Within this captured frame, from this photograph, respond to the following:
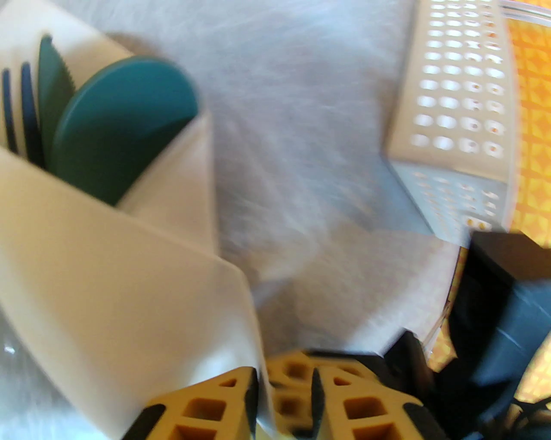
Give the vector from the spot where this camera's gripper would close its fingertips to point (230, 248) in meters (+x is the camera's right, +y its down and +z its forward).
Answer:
(-0.011, -0.039, 0.010)

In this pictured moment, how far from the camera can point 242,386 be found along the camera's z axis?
0.07 m

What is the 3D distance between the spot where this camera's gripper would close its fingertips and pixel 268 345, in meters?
0.04

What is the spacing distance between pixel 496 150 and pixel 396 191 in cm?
8.7

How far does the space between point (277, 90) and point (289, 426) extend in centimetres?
12.4

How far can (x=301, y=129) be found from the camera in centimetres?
11.2

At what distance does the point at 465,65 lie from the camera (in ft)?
0.42

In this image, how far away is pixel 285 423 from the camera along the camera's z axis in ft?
0.29

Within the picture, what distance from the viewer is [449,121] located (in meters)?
0.13

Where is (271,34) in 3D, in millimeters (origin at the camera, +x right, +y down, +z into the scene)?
(-2, -73, 89)

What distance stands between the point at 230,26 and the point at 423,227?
0.824 feet

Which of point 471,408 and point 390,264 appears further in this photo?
point 390,264

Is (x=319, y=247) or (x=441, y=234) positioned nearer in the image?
(x=319, y=247)

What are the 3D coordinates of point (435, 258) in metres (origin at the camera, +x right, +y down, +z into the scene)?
(0.212, 0.038, 0.339)

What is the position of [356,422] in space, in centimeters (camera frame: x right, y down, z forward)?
(1.9, 4.7, 5.6)

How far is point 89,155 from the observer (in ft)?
0.17

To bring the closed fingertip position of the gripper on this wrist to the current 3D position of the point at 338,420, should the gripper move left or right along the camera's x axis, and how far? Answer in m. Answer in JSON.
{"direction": "right", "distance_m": 0.020}

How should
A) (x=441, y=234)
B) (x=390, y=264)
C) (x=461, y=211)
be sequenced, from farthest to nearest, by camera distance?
1. (x=441, y=234)
2. (x=390, y=264)
3. (x=461, y=211)

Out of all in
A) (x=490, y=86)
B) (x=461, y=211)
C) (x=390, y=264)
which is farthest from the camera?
(x=390, y=264)

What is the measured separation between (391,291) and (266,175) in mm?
182

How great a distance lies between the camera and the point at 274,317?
0.13 m

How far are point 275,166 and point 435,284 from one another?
0.39m

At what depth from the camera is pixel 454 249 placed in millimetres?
455

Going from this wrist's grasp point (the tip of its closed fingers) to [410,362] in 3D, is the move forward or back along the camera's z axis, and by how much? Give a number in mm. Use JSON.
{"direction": "forward", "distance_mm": 27}

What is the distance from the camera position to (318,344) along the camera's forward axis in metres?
0.17

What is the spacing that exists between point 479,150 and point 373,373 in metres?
0.12

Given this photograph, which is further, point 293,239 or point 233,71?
point 293,239
